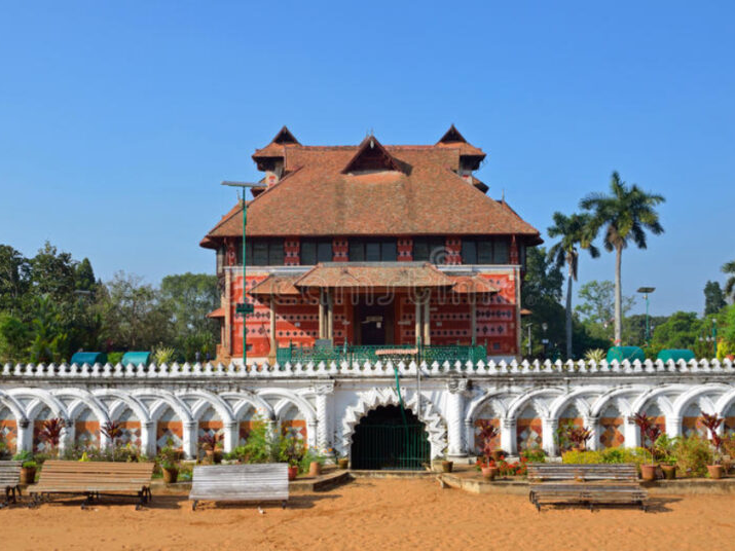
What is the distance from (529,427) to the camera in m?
19.9

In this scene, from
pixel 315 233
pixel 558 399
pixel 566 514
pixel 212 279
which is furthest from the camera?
pixel 212 279

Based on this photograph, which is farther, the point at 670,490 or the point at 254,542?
the point at 670,490

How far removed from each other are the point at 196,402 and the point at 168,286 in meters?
56.5

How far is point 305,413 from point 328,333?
27.1ft

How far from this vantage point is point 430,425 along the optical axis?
1962 centimetres

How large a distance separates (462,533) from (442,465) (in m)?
5.59

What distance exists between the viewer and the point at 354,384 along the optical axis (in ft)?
64.9

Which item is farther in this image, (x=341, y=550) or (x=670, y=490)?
(x=670, y=490)

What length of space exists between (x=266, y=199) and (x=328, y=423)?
16202mm

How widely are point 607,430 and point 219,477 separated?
424 inches

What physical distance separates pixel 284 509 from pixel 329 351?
9.38 meters

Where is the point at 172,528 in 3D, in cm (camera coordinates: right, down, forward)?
(-364, 473, 1340)

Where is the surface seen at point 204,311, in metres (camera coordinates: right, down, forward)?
(-16.55, 3.69, 72.71)

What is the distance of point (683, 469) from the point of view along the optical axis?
56.3ft

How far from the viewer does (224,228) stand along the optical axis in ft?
102

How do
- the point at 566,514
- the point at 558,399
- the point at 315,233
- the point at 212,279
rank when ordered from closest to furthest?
the point at 566,514, the point at 558,399, the point at 315,233, the point at 212,279

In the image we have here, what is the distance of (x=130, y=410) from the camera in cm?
1997

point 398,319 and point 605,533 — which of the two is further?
point 398,319

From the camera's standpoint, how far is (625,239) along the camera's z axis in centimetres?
4079

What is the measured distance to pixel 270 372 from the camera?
19.9m

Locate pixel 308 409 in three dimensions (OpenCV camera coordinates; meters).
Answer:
(-1.61, 3.69, 19.71)

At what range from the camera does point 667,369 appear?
19759mm
